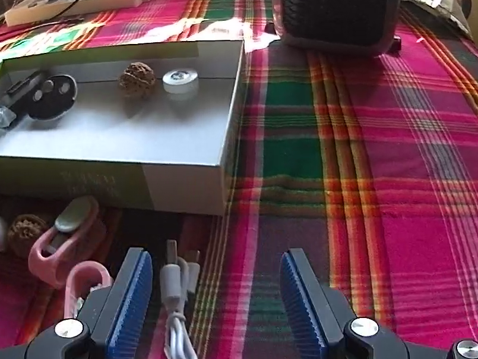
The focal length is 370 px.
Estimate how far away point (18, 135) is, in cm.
26.7
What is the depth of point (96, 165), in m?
0.177
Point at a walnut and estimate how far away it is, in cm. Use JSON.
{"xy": [137, 82], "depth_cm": 26.6}
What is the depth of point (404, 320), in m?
0.137
